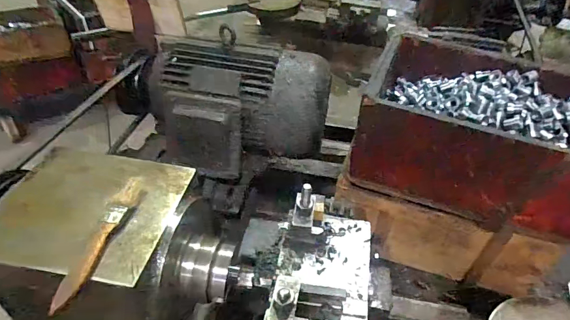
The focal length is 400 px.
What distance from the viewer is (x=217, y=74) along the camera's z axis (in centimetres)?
67.2

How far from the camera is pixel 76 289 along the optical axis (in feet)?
1.096

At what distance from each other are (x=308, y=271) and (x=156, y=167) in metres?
0.215

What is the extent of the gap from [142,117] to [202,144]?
0.182 m

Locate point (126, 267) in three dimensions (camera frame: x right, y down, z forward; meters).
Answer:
(-0.141, 0.097, 0.360)

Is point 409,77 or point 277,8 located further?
point 277,8

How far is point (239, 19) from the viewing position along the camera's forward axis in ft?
4.615

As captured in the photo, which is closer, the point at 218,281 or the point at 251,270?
the point at 218,281

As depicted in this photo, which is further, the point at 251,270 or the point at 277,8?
the point at 277,8

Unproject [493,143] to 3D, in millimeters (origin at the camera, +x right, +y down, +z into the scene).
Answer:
(270, -21, 503)

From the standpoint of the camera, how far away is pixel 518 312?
48.9 cm

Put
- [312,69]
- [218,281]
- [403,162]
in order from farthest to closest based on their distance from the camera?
[312,69], [403,162], [218,281]

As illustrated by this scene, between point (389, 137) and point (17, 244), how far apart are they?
1.486ft

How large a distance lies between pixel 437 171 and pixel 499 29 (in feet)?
2.584

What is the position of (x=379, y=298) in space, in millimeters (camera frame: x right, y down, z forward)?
(124, 183, 513)

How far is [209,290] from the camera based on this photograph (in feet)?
1.373

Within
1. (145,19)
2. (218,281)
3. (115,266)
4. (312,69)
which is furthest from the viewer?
(145,19)

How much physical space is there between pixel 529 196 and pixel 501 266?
0.160 metres

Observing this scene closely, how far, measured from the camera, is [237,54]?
27.22 inches

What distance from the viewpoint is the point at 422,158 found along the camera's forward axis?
55.9cm

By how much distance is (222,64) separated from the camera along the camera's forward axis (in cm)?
67.9

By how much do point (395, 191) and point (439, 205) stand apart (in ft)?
0.225

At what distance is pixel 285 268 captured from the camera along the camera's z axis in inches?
18.74
